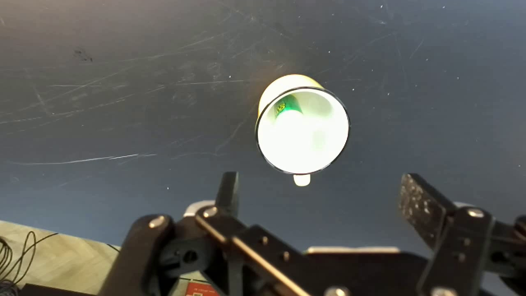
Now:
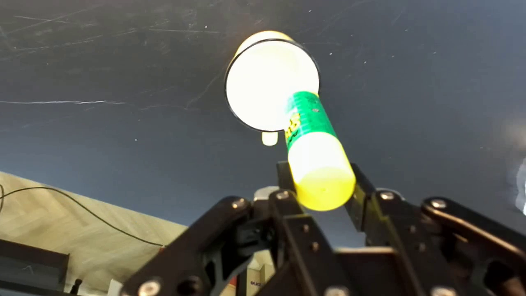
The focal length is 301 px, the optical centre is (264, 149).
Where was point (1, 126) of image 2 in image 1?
[41, 186]
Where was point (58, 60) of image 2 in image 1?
[92, 120]
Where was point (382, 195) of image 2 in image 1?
on the gripper
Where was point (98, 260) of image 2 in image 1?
out of view
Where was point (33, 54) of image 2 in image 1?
[69, 118]
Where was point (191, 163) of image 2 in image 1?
hidden
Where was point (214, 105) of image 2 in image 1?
[241, 148]
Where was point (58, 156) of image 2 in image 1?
[94, 210]
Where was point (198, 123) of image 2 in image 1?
[227, 167]
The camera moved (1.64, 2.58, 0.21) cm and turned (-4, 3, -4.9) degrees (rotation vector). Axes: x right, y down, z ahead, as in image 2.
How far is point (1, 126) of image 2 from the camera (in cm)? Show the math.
Same point in image 1: (41, 186)
Lens distortion: small
With the camera's turn undone = (41, 186) rotated by (4, -3, 4.9) degrees = (15, 145)
Shift in y = 145 − 126 = 19 px
Pixels from centre = 145 − 149 = -4 px
Depth = (focal length × move down − pixels from centre × move ahead) / shift = (301 × 2.58 − (-4) × 0.21) / 19 = (776.58 − (-0.84)) / 19 = 777.42 / 19 = 40.9 cm
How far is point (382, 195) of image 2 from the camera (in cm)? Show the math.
Same point in image 1: it moves with the camera, so can't triangulate
Depth by eye ≈ 12.8 cm
